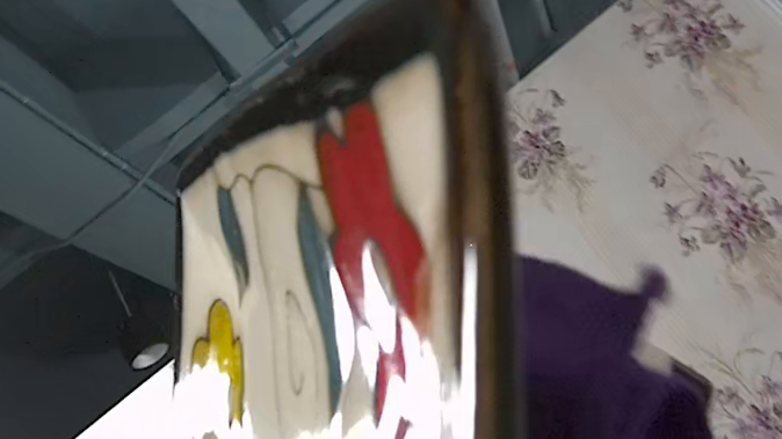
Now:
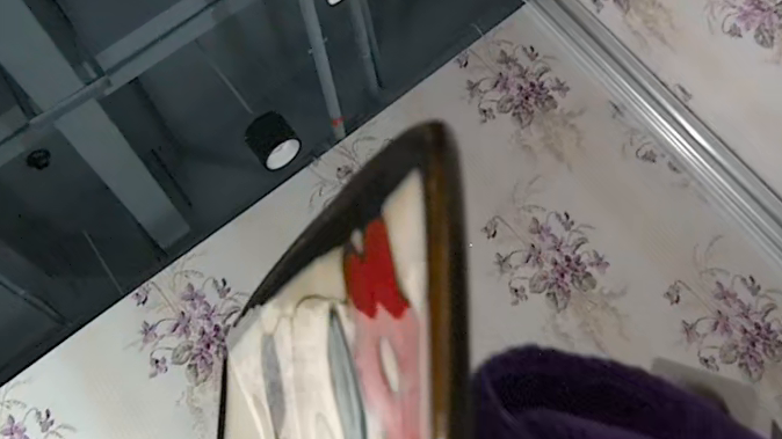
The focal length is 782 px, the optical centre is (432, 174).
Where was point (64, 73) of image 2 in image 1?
[256, 38]
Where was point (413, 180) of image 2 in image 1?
moved
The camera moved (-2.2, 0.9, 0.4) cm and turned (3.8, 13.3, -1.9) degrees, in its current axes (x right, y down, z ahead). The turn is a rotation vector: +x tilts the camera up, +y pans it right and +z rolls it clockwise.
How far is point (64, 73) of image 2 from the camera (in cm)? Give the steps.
Same point in image 1: (256, 38)
Lens distortion: small, but non-square pixels can throw off triangulation
Depth ~ 253.0 cm
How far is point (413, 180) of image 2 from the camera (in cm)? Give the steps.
Same point in image 1: it moved, so can't triangulate
Depth ~ 10.3 cm
